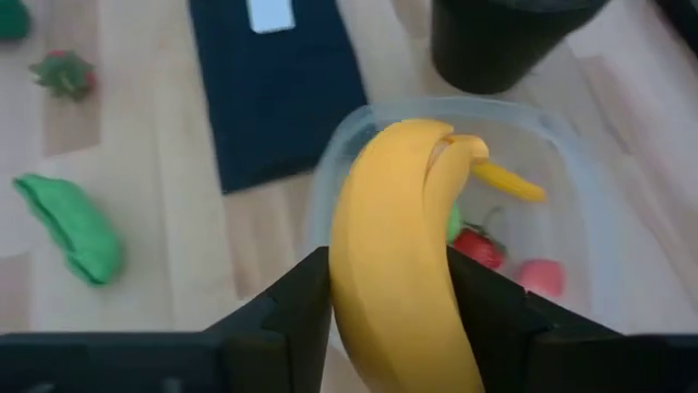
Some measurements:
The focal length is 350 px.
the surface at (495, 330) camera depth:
6.9 centimeters
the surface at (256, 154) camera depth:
26.5 centimeters
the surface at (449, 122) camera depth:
28.2 centimeters
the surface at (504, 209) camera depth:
25.7 centimeters
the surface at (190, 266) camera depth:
24.8 centimeters
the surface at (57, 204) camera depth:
23.4 centimeters
